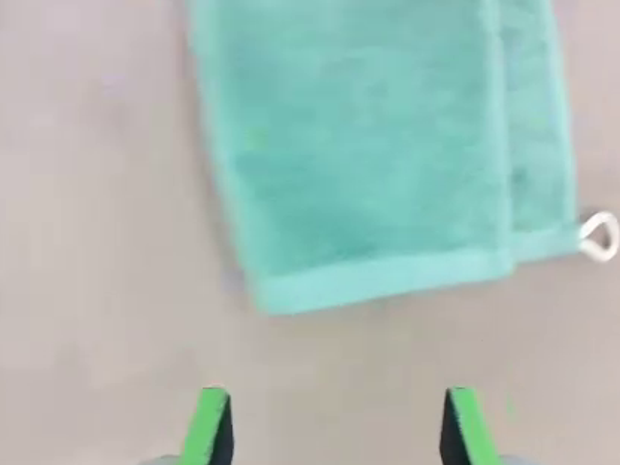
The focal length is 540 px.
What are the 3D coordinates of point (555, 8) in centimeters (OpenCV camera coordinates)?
(13.5, -12.9, 26.3)

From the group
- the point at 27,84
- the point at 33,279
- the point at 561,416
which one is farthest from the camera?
the point at 561,416

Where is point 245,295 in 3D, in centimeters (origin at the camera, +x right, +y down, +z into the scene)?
(-3.5, 3.4, 28.7)

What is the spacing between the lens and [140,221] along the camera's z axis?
276mm

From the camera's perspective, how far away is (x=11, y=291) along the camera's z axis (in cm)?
27.9

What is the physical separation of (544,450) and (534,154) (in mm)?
197

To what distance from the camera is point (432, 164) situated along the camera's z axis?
0.905 feet

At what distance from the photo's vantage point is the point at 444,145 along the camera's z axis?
0.274 meters

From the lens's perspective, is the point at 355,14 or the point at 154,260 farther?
the point at 154,260

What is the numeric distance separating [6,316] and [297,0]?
0.240 m

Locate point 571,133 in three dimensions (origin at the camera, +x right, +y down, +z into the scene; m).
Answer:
(0.147, -0.059, 0.278)

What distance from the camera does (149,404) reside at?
11.70 inches

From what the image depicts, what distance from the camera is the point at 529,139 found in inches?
10.87

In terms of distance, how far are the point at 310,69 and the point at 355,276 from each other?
4.35 inches

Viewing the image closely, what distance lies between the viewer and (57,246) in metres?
0.276

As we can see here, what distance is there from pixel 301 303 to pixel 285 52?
0.429ft

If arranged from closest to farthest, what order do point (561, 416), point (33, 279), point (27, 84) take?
point (27, 84), point (33, 279), point (561, 416)

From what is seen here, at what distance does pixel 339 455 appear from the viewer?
1.016ft

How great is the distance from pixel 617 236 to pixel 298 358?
8.10 inches

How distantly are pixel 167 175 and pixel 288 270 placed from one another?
8.1 centimetres

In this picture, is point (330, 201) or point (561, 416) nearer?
point (330, 201)

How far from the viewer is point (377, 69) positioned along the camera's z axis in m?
0.265
